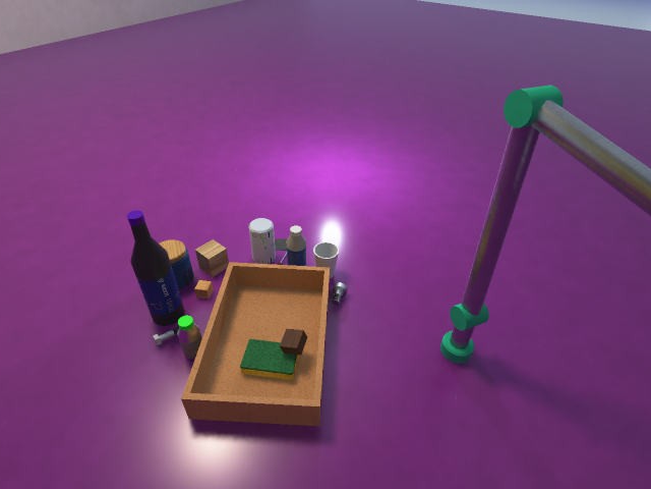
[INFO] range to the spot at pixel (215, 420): 81.6cm.
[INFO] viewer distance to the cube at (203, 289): 104.3cm.
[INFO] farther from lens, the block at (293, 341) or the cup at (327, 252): The cup.
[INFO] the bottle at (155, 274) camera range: 89.1cm.
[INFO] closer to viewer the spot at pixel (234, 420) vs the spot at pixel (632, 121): The spot at pixel (234, 420).
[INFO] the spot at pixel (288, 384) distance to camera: 87.6cm.
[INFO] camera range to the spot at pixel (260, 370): 87.4cm.
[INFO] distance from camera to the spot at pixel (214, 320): 91.5cm.
